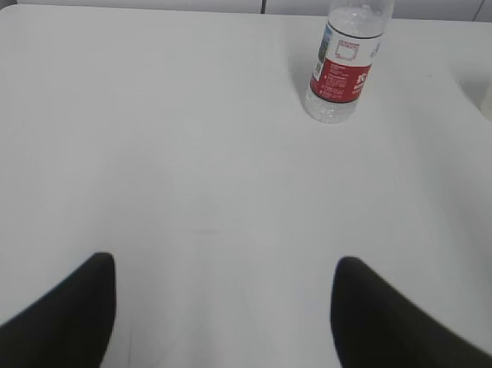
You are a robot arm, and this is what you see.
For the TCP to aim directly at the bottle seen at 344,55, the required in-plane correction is 0.125 meters to the right and 0.016 meters up.
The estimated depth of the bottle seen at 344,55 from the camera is 0.448 meters.
